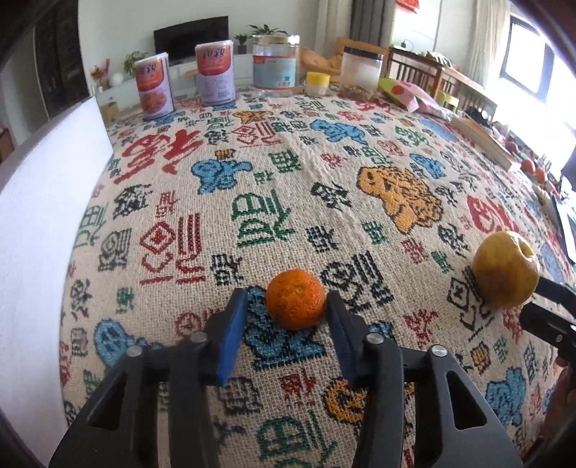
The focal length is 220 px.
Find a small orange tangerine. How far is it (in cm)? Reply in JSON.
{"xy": [296, 299], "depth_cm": 10.4}
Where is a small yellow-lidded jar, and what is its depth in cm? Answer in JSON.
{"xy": [317, 83], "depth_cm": 35.0}
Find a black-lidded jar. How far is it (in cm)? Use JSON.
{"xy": [360, 70], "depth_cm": 33.6}
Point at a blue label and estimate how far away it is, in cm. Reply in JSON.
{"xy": [275, 61], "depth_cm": 29.5}
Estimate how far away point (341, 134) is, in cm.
25.9
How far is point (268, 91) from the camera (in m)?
0.343
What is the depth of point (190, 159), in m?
0.216
